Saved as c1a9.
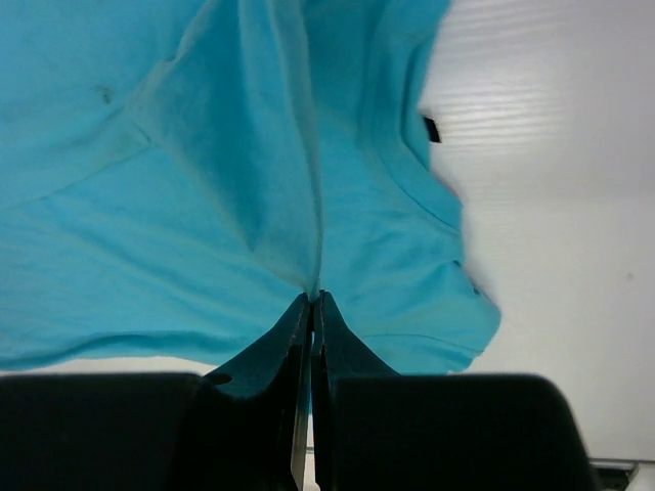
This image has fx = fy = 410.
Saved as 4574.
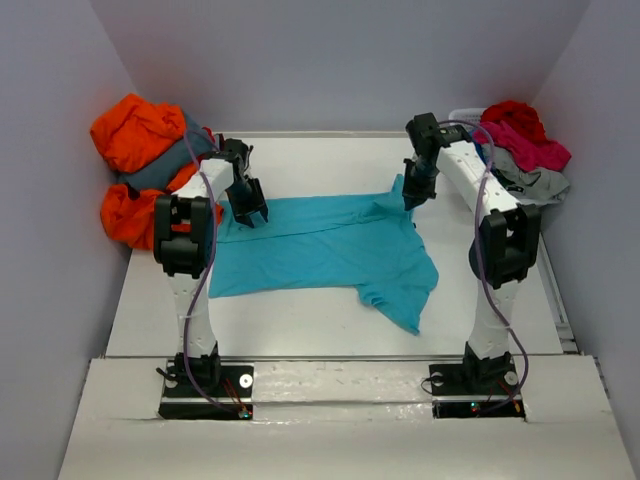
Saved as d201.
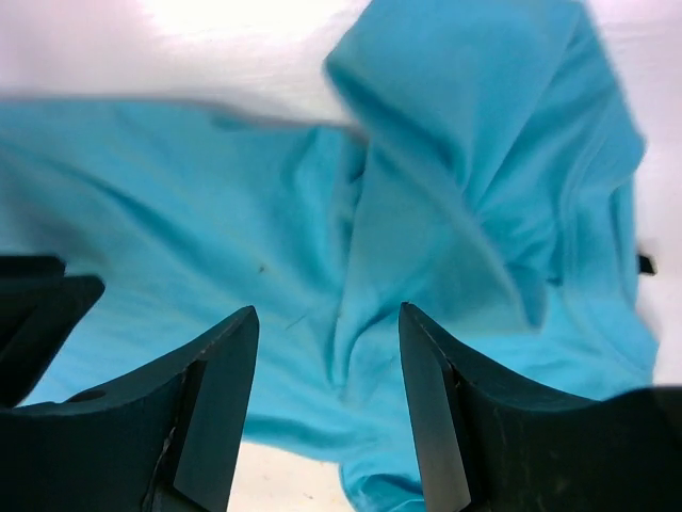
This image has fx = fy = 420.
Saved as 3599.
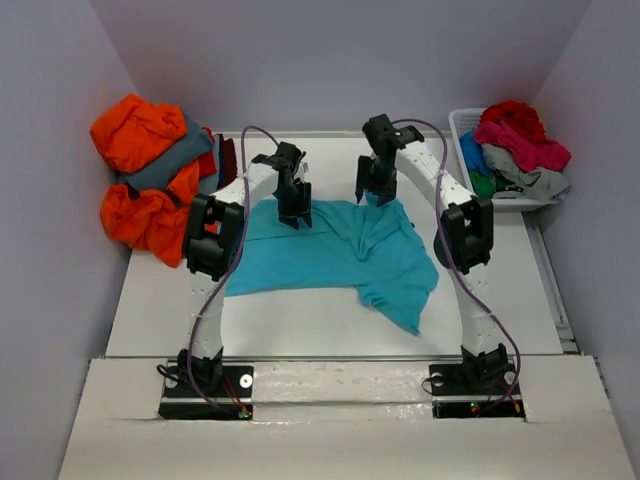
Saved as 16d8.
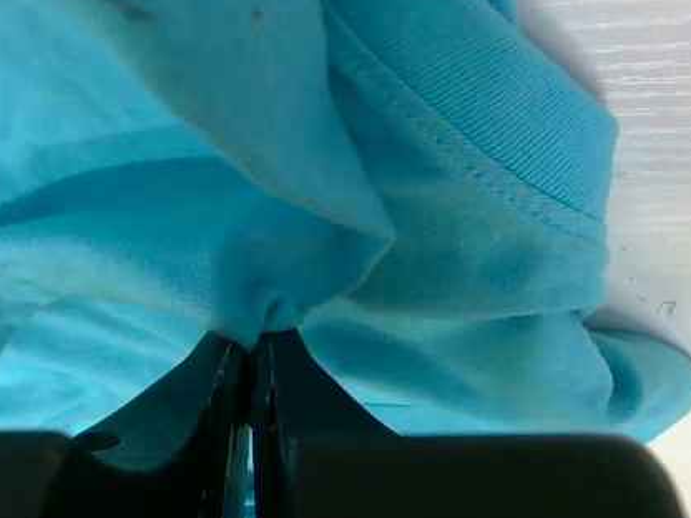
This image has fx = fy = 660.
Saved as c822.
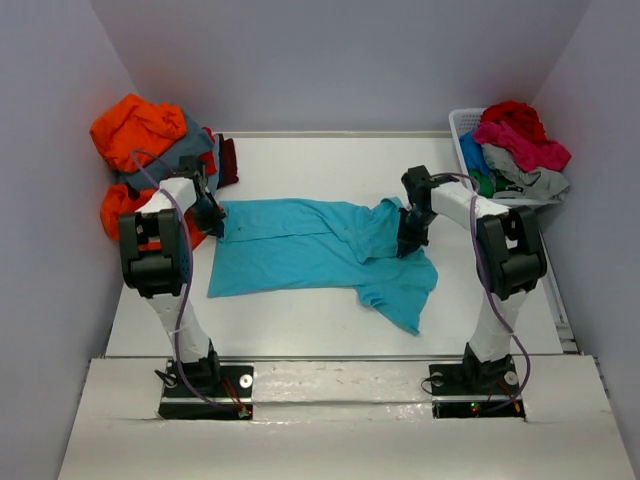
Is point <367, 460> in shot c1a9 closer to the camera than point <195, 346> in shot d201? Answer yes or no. yes
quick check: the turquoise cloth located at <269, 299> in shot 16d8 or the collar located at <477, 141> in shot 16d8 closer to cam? the collar
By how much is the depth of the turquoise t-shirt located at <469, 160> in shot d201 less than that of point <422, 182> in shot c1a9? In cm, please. 5.4 cm
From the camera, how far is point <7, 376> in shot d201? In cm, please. 19.5 cm
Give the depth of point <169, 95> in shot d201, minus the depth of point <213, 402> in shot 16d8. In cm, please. 10.4 cm
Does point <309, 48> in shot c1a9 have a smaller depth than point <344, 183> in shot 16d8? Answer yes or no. no
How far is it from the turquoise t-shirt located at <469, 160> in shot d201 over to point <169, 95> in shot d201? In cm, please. 13.7 cm
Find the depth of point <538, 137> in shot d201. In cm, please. 17.3 cm
